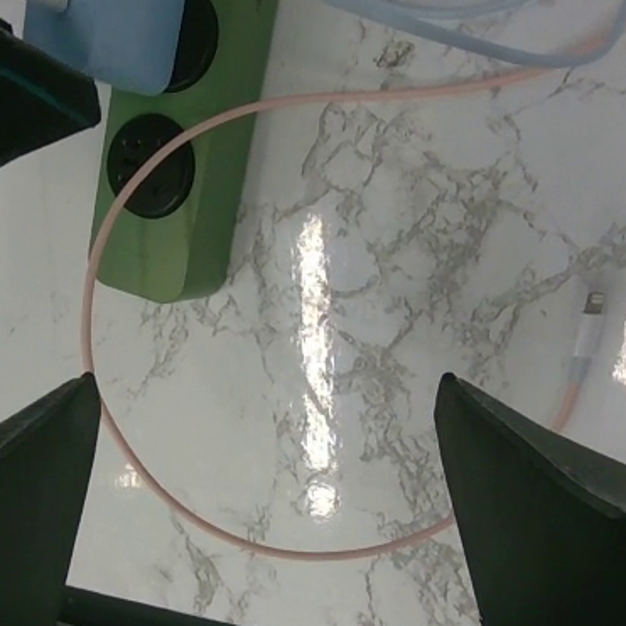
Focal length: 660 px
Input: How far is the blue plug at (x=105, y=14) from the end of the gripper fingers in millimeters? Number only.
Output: 119
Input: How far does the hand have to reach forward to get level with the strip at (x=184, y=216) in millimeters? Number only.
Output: 94
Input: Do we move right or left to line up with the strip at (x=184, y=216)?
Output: left
